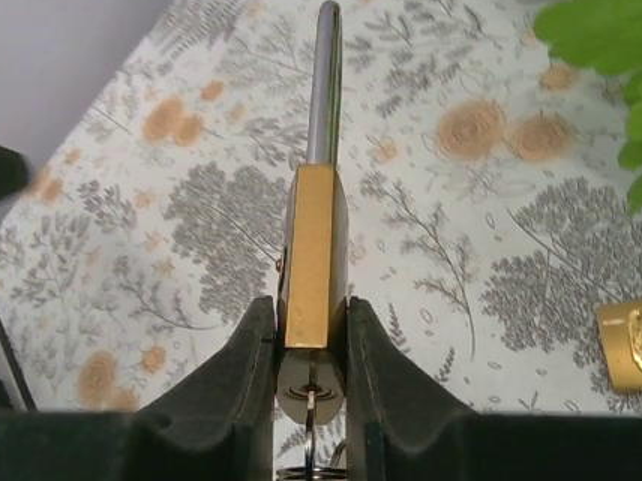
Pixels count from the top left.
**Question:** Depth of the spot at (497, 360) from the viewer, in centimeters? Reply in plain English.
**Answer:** Close to 27.5 centimeters.

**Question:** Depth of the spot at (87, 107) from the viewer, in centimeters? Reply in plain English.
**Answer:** Close to 62.8 centimeters.

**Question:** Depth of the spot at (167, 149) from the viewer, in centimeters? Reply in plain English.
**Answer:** Close to 48.3 centimeters.

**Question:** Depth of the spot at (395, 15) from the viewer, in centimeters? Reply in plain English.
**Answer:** Close to 40.3 centimeters.

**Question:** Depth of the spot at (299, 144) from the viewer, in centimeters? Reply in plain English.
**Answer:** Close to 40.2 centimeters.

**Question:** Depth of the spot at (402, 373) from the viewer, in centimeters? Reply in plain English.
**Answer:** Close to 9.5 centimeters.

